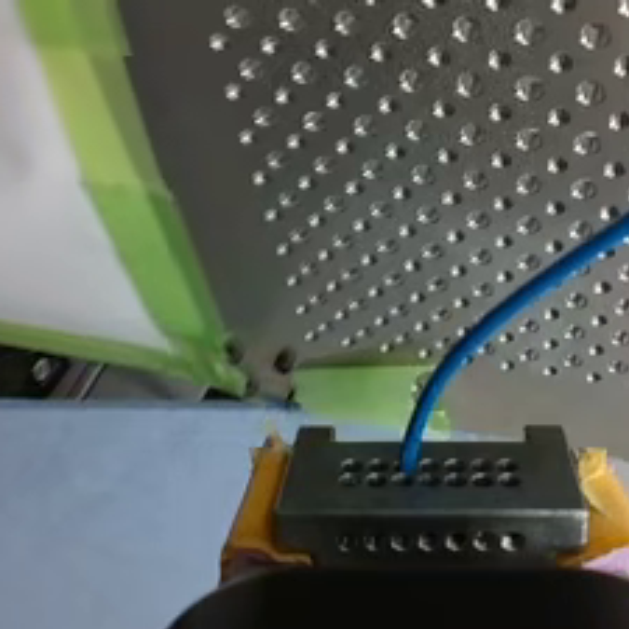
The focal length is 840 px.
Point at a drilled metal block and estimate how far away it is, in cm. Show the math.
Position in the image: (487, 507)
Edges: (280, 496), (580, 496)
Span in the image = 580 - 280 = 300 px
Actual span ≈ 4.0 cm
Depth = focal length * actual span / span in the image = 840 * 4.0 / 300 = 11.2 cm
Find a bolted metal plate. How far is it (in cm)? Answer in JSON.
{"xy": [403, 143], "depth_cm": 31.2}
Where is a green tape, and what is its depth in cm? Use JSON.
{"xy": [364, 395], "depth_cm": 43.9}
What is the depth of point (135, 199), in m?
0.378
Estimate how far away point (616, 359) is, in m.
0.371
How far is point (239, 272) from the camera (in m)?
0.399
